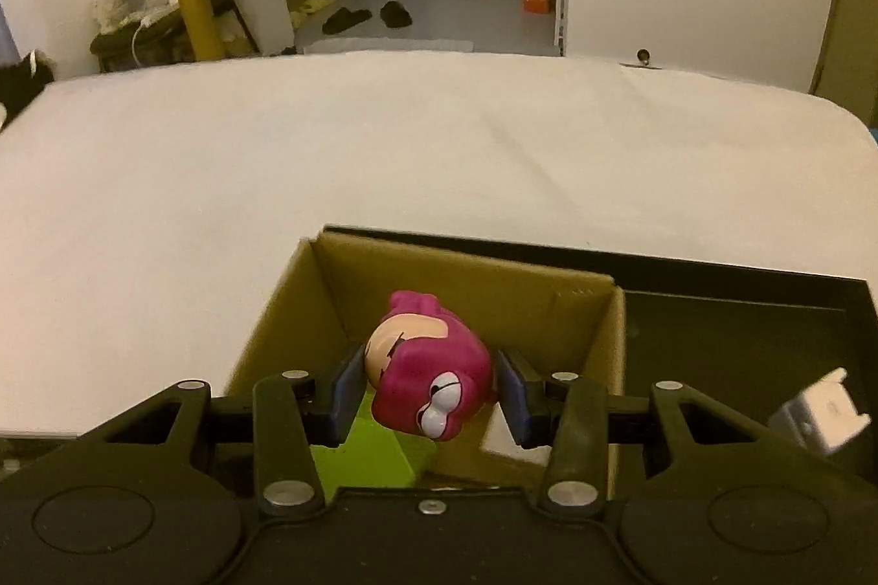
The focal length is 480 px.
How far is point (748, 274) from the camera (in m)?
0.258
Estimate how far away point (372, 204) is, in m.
0.388
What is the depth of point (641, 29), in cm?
125.7
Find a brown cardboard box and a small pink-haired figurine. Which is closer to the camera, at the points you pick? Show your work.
Brown cardboard box: at (564, 318), depth: about 20.9 cm
Small pink-haired figurine: at (430, 370), depth: about 11.1 cm
Compare the depths: 11.1 < 20.9
Closer: small pink-haired figurine
